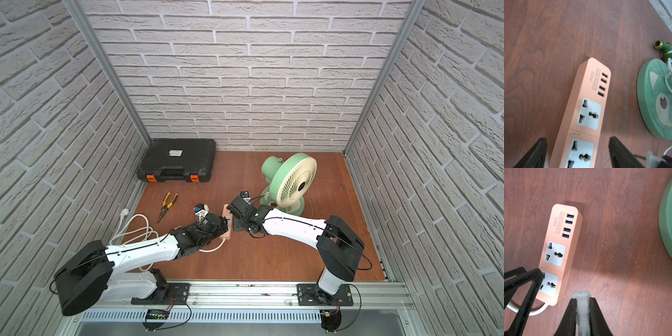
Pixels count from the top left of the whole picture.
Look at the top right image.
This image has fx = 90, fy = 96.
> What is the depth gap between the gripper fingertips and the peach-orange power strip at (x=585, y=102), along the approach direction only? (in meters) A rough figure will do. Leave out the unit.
0.04
